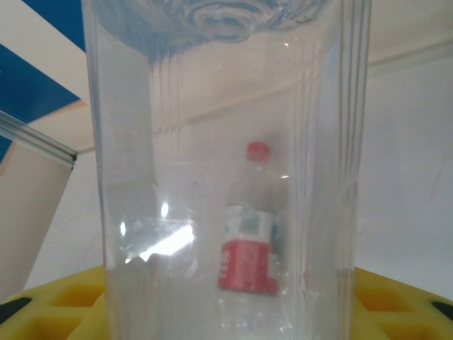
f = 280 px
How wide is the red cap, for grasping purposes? 40 mm.
